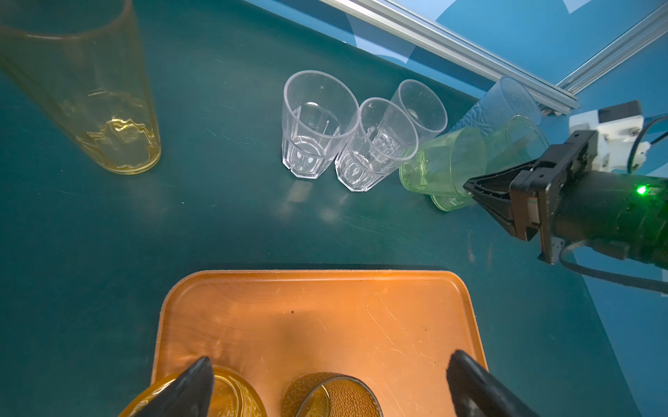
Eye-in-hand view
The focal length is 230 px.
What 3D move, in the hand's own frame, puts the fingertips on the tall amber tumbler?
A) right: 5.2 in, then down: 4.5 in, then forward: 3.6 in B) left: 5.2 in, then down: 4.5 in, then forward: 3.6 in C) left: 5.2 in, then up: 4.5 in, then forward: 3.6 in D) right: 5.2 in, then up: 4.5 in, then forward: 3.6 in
C)
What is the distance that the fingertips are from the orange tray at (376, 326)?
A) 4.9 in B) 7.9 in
B)
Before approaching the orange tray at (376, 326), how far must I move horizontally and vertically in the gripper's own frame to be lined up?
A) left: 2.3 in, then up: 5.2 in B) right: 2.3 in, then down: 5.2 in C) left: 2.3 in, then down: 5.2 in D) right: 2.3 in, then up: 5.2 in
B)
